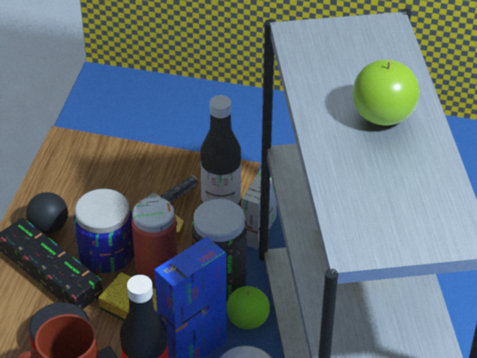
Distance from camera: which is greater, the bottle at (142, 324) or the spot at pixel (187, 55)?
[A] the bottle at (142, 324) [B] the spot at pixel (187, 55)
B
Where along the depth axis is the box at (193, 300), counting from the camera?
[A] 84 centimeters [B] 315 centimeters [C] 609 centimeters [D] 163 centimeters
D
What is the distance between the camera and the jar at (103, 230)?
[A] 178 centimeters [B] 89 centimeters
A
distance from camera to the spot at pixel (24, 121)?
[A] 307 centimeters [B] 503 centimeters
A
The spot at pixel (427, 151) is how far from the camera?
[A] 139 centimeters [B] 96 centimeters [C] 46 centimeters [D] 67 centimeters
A
